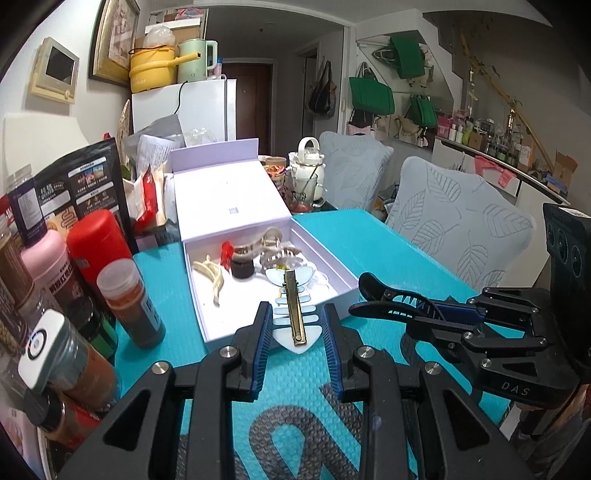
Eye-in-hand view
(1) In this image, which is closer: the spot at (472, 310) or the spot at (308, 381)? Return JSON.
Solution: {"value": "spot at (472, 310)"}
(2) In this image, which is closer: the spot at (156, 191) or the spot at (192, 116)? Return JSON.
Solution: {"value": "spot at (156, 191)"}
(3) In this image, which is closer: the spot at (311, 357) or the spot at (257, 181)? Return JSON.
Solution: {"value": "spot at (311, 357)"}
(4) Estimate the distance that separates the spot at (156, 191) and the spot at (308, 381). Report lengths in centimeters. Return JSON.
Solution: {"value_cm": 46.9}
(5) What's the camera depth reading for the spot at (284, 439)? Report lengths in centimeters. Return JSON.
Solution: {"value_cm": 17.7}
